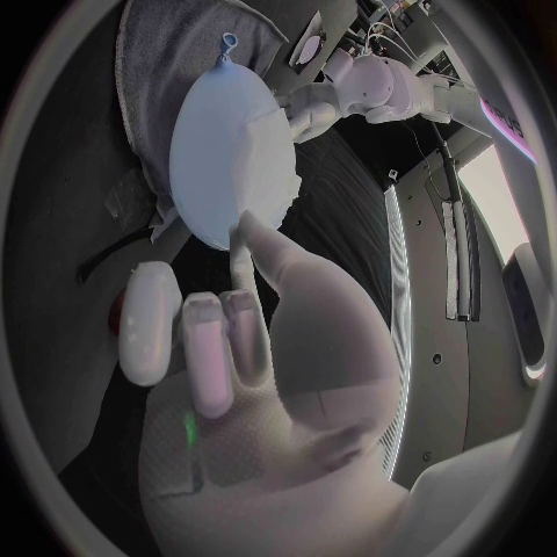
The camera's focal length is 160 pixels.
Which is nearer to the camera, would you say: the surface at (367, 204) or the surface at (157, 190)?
The surface at (157, 190) sits closer.
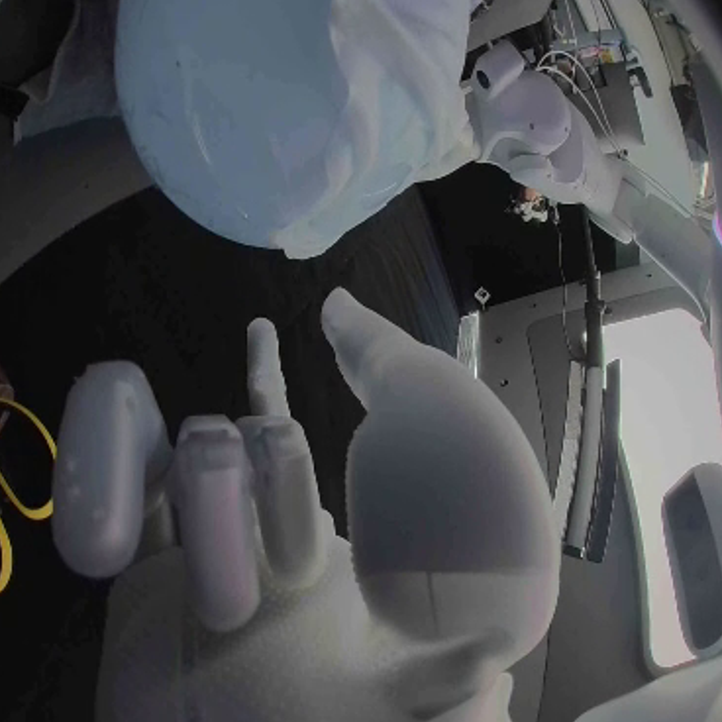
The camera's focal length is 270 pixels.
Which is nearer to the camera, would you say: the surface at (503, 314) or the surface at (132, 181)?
The surface at (132, 181) sits closer.
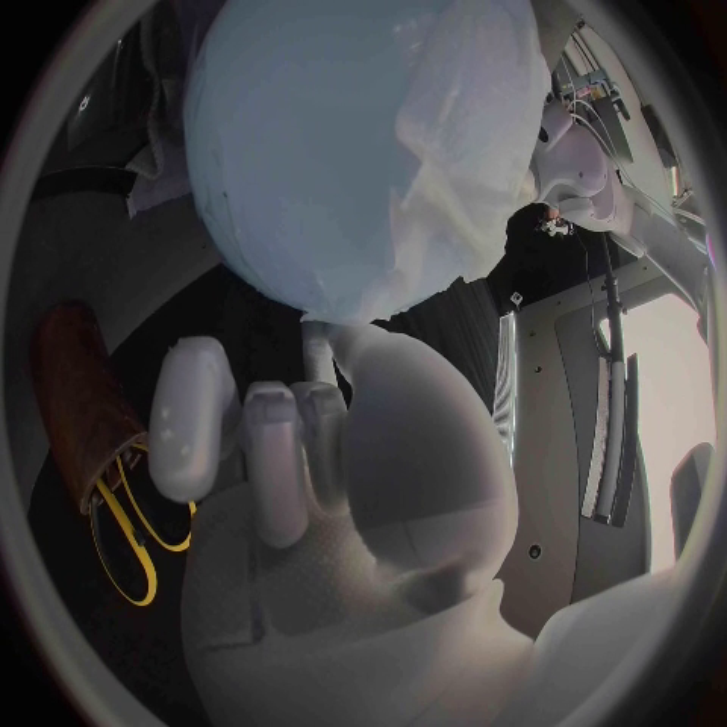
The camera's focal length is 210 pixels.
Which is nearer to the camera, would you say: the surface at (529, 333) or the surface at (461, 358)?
The surface at (461, 358) sits closer.
